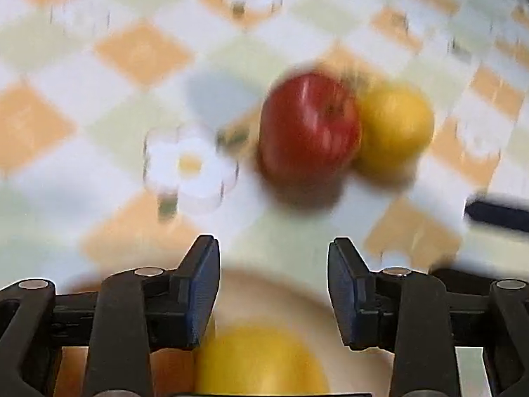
Q: Distance from camera: which is greater, the red apple or the yellow lemon at (244, 358)?
A: red apple
Q: Judging by the image, how wide do you think the red apple is (cm)? Number only.
A: 5.4
